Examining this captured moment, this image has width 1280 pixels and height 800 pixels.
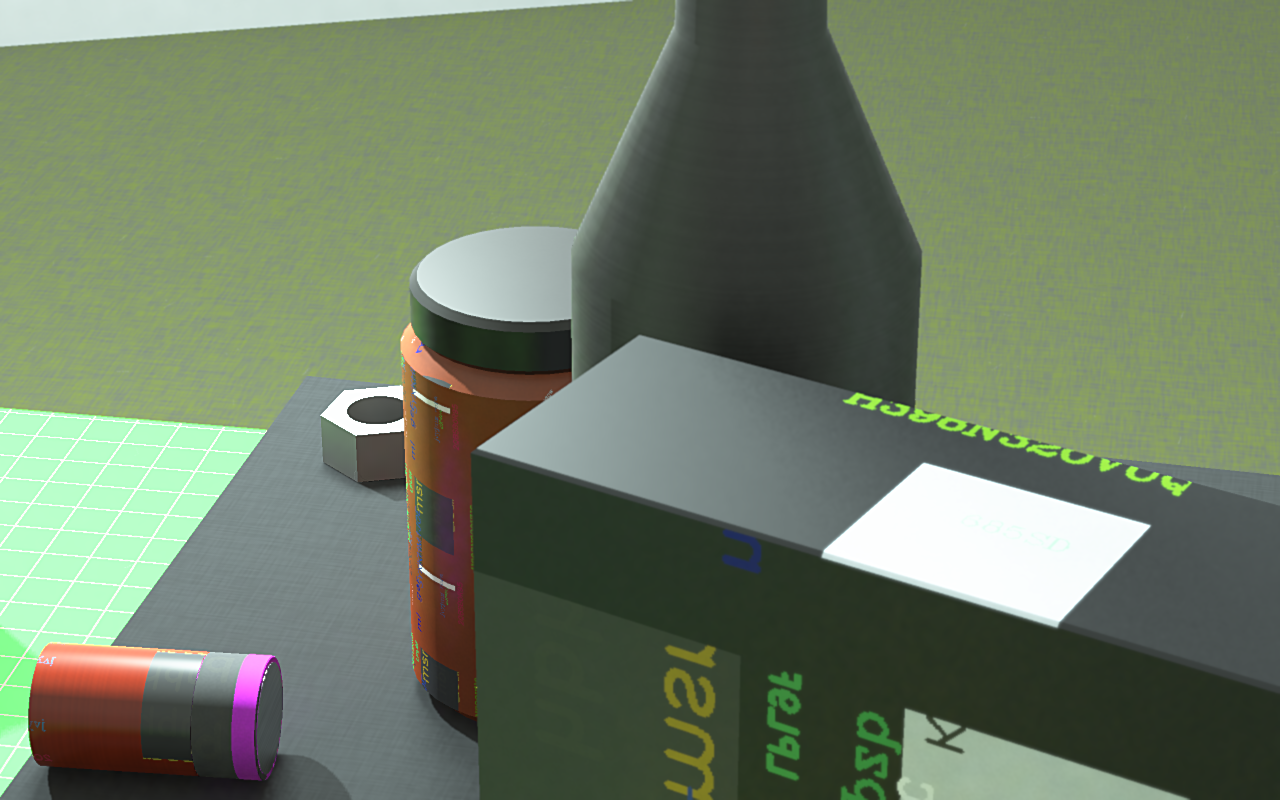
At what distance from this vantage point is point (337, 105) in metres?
3.781

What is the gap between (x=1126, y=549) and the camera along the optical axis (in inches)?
20.04

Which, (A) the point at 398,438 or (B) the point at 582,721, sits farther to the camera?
(A) the point at 398,438

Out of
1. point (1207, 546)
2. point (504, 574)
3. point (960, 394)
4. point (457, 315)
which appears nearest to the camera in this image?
point (1207, 546)

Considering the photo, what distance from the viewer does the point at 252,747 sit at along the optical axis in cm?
77.3

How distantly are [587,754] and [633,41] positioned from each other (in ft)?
11.433

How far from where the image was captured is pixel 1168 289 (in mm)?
3283

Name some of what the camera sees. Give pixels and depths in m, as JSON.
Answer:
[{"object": "nut", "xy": [365, 434], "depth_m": 0.933}]

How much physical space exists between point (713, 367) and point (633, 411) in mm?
24

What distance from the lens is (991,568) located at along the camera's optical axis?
503 millimetres

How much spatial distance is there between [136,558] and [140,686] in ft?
0.415

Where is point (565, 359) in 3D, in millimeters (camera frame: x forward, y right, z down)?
(760, -19, -10)

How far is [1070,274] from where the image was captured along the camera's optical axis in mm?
3319

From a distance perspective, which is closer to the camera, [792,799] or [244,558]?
[792,799]

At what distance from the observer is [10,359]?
3118 mm

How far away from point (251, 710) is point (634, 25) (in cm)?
333.6

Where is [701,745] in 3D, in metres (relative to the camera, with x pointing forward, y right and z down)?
(0.539, 0.011, 0.063)

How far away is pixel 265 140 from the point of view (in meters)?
3.673
